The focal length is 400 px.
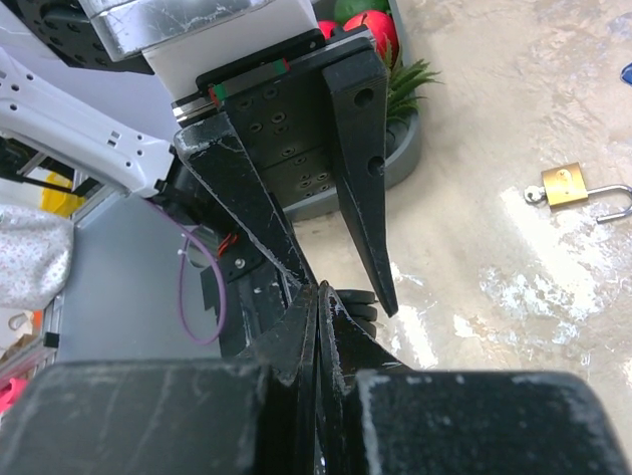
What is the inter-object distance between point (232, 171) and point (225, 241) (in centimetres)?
44.6

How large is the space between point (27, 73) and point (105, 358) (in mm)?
453

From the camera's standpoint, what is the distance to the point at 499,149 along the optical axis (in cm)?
41.3

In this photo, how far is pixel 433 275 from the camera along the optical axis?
40.1 centimetres

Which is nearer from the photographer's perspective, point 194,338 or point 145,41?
point 145,41

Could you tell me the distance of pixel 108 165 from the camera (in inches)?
16.97

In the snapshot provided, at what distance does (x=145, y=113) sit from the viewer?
0.720 metres

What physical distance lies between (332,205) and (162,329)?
0.333 m

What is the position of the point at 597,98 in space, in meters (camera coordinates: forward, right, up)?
(0.376, 0.273, 0.135)

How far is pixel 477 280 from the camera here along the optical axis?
0.376 m

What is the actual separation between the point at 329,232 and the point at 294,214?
0.163 ft

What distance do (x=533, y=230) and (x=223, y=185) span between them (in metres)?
0.320

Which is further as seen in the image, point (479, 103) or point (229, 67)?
point (479, 103)

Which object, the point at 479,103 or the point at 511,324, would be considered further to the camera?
the point at 479,103

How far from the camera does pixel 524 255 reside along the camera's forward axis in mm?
360

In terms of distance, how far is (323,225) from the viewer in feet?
1.667

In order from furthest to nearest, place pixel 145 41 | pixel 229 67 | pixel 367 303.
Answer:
pixel 367 303 > pixel 229 67 > pixel 145 41

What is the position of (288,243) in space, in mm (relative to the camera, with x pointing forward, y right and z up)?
(172, -12, -3)

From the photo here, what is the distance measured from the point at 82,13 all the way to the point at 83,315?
0.681m

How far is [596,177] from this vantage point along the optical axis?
1.150 feet

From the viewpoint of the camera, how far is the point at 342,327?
0.097m

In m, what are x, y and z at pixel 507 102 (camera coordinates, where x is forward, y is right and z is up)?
(0.428, 0.210, 0.147)

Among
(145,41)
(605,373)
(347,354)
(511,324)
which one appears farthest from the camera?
(511,324)
